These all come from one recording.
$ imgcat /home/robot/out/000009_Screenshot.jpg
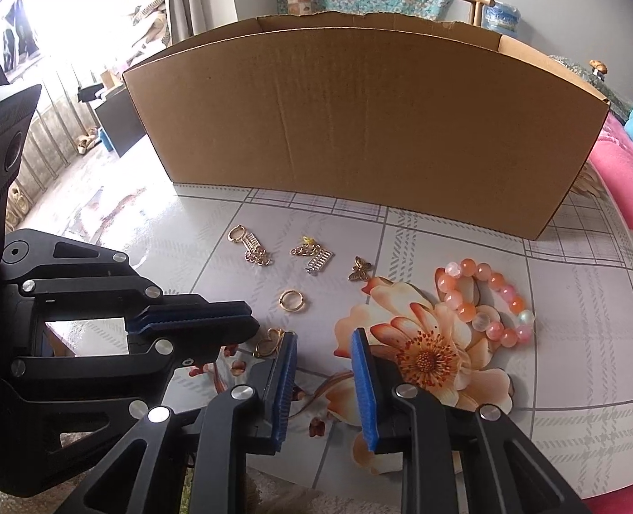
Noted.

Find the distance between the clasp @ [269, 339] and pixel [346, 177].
approximately 104 millimetres
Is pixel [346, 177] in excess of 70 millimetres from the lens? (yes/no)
yes
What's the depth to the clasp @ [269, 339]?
approximately 132 millimetres
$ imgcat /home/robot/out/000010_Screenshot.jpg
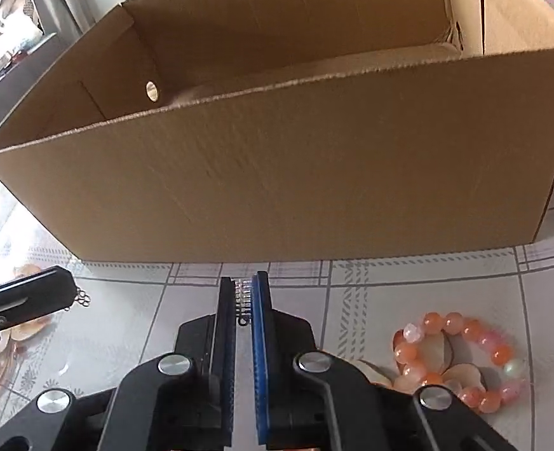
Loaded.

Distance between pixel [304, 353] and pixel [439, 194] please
approximately 97 millimetres
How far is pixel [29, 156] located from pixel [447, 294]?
approximately 219 millimetres
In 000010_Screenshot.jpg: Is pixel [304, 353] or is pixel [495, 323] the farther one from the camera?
pixel [495, 323]
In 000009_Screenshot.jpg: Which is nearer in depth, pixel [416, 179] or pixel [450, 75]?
pixel [450, 75]
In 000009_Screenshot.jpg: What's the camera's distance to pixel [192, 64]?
approximately 119 millimetres
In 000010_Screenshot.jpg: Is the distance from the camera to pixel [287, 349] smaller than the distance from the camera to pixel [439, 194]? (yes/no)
yes
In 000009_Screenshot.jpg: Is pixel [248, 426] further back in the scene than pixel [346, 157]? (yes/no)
no
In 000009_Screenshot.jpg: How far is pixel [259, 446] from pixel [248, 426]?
approximately 7 millimetres
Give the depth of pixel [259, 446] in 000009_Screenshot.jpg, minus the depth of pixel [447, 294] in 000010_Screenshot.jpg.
-110 millimetres
